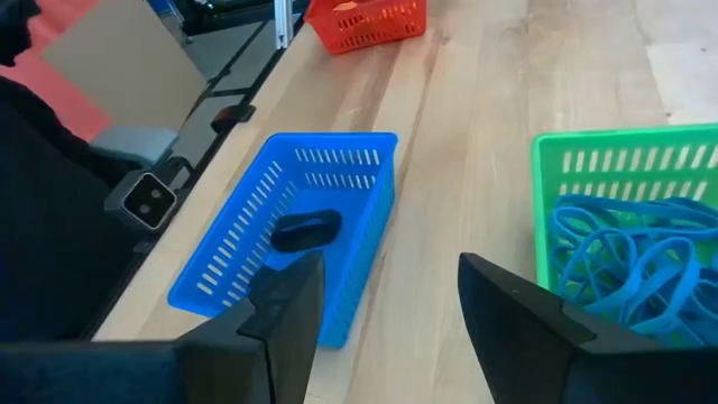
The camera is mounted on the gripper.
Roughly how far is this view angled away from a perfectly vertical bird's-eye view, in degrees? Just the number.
43
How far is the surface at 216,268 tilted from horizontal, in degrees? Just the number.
81
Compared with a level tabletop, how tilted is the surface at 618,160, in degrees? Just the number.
80
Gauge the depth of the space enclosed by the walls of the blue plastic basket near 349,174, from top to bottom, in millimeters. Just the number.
54
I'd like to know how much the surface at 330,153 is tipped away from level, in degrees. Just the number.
80
